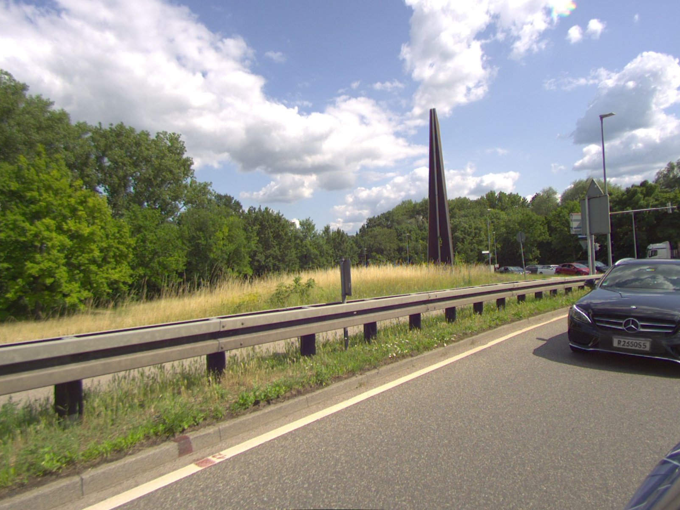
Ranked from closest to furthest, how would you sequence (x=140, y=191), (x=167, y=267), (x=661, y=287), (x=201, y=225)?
(x=661, y=287) → (x=167, y=267) → (x=201, y=225) → (x=140, y=191)

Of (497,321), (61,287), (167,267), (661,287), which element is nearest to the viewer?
(661,287)

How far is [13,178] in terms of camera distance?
3792cm

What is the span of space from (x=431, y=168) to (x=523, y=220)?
51.8 meters

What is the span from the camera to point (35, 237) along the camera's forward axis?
34.8 m

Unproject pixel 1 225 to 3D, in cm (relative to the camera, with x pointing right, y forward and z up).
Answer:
(-2797, 3469, 240)

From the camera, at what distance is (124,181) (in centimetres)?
7343

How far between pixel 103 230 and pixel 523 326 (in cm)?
4054

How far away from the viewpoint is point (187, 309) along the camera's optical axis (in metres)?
11.8

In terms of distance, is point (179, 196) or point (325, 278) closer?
point (325, 278)

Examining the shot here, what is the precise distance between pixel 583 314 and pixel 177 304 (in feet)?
29.5

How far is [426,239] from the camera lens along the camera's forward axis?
33.5 meters

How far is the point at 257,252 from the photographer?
69.5m

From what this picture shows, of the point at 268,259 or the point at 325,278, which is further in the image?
the point at 268,259

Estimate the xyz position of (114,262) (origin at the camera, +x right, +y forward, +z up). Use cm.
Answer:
(-2337, 4370, -75)

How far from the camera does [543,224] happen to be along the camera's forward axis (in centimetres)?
7232

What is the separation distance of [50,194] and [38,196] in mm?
1771

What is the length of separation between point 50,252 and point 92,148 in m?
35.3

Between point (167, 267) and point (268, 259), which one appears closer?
point (167, 267)

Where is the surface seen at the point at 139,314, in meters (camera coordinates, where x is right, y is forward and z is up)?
(-4.81, 10.09, -1.37)

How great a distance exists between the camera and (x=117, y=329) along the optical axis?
9797mm

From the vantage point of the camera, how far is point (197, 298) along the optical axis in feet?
40.2

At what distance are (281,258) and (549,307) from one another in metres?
64.6
